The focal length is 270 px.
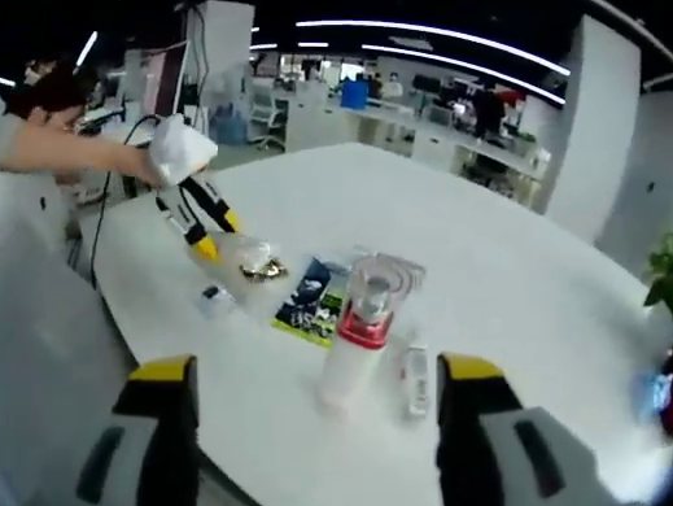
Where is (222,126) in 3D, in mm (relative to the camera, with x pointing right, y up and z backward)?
(-1523, 1696, -3150)

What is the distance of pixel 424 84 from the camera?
14.165ft

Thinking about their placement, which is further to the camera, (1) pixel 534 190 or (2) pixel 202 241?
(1) pixel 534 190

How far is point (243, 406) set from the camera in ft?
0.750

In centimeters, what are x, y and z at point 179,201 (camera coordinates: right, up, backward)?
(-20.2, 6.4, -30.6)

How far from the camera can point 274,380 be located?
26.1 centimetres

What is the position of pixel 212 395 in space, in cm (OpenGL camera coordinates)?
(-12.4, -14.8, -23.0)

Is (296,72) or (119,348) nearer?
(119,348)

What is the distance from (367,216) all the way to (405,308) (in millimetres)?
273

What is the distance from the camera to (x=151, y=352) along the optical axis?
247 mm

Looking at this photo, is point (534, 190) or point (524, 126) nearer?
point (534, 190)

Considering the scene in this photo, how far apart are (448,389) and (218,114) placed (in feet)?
14.166

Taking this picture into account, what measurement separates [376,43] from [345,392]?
5.909 metres

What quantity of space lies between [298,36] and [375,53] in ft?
5.278

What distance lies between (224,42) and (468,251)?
184.86 inches

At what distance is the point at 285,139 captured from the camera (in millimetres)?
3021

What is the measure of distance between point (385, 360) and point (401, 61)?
575.8 cm

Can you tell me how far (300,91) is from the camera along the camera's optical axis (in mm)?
2749

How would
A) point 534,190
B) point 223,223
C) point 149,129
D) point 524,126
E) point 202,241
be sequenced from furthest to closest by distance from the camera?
point 524,126, point 534,190, point 149,129, point 223,223, point 202,241

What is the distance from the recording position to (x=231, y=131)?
3.160m

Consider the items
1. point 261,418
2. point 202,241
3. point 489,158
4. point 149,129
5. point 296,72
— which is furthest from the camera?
point 296,72

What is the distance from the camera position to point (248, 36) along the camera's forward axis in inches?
130.64

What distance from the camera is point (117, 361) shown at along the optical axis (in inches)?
8.82
